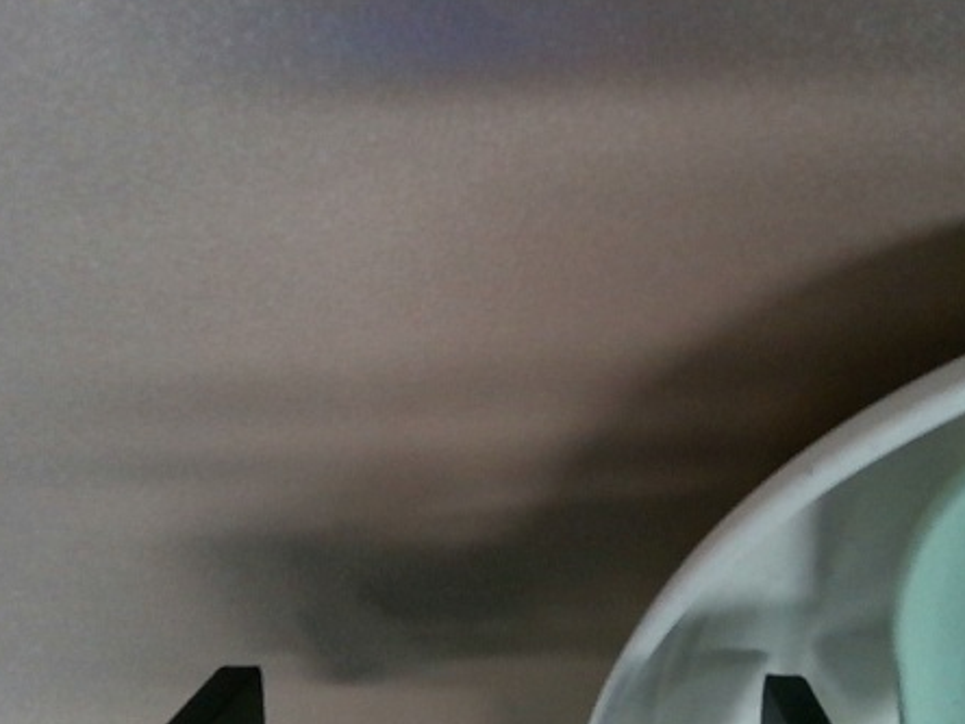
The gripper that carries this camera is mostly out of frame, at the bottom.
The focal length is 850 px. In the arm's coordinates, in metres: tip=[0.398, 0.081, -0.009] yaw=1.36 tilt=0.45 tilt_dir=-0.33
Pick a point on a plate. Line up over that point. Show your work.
Plate: at (790, 588)
Spot straight below the gripper: (514, 721)
Gap right in the picture ≈ 0.048 m
Gap up in the picture ≈ 0.041 m
Picture right, in the arm's axes = (cos(yaw), sin(yaw)) = (cos(1.36), sin(1.36)) = (0.209, 0.978)
Picture up, in the arm's axes = (-sin(yaw), cos(yaw)) = (-0.978, 0.209)
Move = gap right · picture right + gap up · picture up = 0.048 · (0.209, 0.978) + 0.041 · (-0.978, 0.209) = (-0.030, 0.056) m
Goal = tip + move = (0.398, 0.081) + (-0.030, 0.056) = (0.368, 0.137) m
Length of the move = √((-0.030)² + 0.056²) = 0.064 m
Lined up already (within 0.02 m)? 0.064 ≥ 0.02, so no
